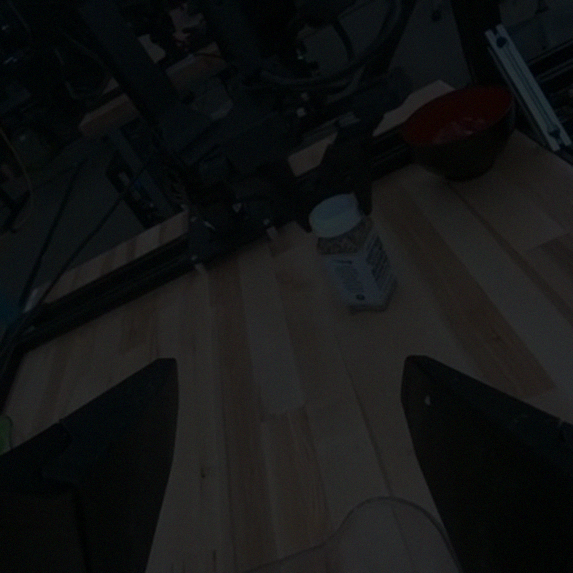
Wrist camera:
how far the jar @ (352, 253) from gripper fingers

13.9 in

